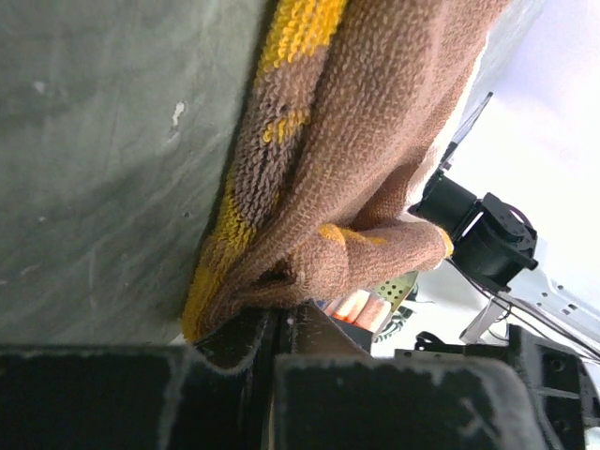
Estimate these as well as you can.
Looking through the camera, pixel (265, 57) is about 7.4 cm away.
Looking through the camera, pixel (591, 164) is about 64.4 cm away.
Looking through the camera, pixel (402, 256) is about 14.0 cm away.
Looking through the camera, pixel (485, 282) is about 47.7 cm away.
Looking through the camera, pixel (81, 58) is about 4.5 cm away.
